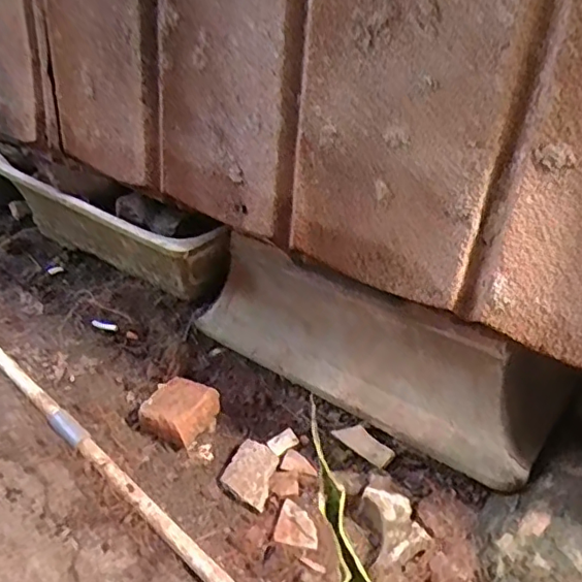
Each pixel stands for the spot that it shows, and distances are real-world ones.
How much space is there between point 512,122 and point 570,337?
0.613 feet

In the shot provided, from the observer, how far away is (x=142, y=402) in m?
0.856

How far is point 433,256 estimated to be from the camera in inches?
20.82

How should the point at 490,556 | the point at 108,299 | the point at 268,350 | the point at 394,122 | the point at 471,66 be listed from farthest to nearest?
the point at 108,299
the point at 268,350
the point at 490,556
the point at 394,122
the point at 471,66

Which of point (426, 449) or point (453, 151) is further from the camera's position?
point (426, 449)

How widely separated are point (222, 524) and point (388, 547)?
205mm

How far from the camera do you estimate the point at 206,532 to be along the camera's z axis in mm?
719

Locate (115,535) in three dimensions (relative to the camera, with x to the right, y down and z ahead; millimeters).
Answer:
(-216, 299, 723)

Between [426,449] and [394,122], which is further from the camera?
[426,449]

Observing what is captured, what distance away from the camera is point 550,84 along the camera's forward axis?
421 mm

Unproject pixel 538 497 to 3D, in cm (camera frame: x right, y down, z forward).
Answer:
(28.1, 23.5, 67.1)

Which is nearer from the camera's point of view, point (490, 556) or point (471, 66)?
point (471, 66)

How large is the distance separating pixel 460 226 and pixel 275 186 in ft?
0.654

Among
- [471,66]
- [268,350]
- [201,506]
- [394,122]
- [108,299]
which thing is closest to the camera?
[471,66]

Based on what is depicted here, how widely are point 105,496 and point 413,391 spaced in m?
0.419

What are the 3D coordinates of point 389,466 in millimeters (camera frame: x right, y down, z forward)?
(130, 232, 779)

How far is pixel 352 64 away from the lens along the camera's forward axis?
495 millimetres

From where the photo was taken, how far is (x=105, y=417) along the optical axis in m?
0.866

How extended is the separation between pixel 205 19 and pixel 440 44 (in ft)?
0.855

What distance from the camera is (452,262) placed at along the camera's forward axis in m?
0.517

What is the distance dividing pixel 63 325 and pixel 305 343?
1.511 feet

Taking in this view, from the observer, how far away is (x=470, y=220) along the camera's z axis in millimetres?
491

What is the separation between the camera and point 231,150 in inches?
25.30
